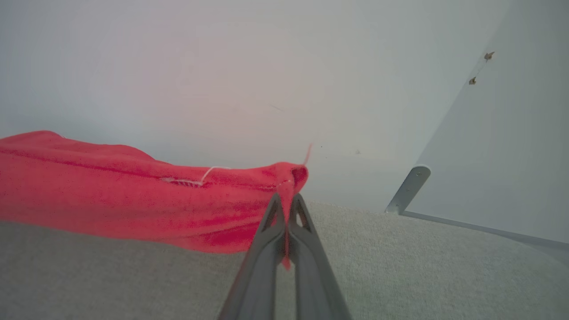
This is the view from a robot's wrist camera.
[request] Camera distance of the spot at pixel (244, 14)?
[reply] 0.275 m.
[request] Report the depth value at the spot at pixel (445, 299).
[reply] 0.190 m.
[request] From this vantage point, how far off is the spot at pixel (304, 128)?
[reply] 0.381 m.
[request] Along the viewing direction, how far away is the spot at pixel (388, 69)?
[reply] 0.290 m.
